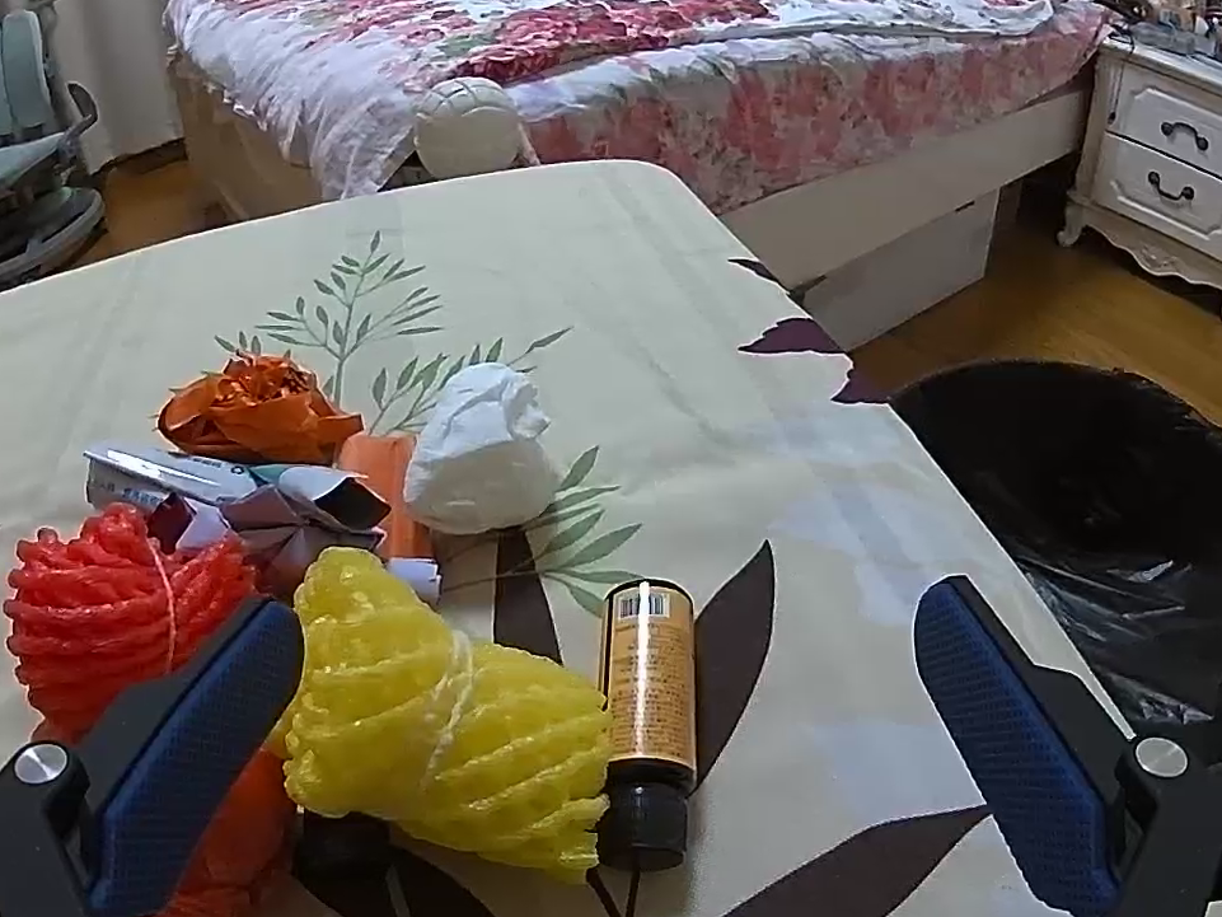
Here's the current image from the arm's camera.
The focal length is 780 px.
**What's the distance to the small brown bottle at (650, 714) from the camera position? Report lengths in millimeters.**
162 mm.

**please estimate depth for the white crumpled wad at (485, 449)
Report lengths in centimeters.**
21 cm.

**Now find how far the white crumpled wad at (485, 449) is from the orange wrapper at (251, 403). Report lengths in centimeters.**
9 cm.

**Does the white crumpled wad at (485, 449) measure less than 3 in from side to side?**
Yes.

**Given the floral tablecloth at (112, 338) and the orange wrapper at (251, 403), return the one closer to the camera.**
The orange wrapper.

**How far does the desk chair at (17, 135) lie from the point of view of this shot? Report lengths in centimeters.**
186 cm.

